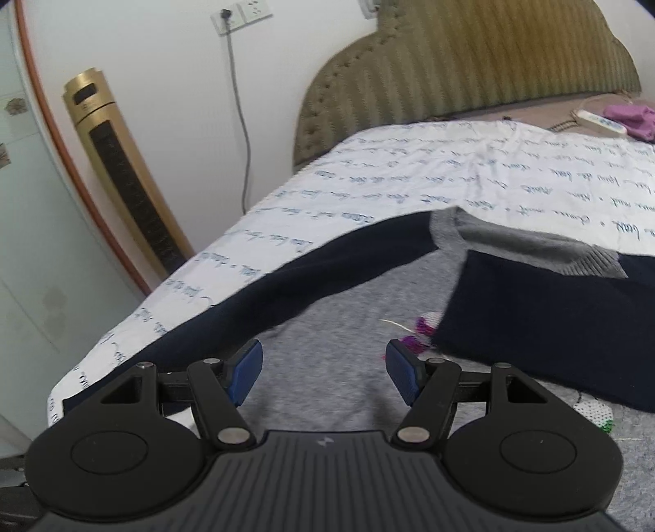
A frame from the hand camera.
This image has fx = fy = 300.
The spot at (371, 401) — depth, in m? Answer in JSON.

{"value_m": 0.192}

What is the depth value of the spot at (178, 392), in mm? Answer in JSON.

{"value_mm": 82}

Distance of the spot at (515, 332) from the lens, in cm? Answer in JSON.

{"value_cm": 17.2}

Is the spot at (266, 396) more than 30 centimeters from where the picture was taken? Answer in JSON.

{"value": false}

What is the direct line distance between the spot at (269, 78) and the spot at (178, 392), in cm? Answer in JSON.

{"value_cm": 92.8}

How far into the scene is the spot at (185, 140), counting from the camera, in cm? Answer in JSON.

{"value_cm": 80.8}

